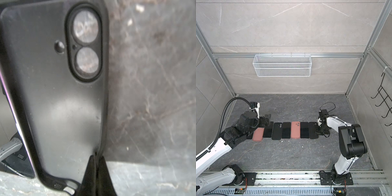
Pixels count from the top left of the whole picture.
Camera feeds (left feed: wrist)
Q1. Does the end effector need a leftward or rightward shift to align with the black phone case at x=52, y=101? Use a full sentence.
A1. The black phone case at x=52, y=101 lies to the gripper's left.

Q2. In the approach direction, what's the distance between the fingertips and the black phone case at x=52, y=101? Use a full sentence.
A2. Along where the gripper points, the separation between its tips and the black phone case at x=52, y=101 is 1.6 cm.

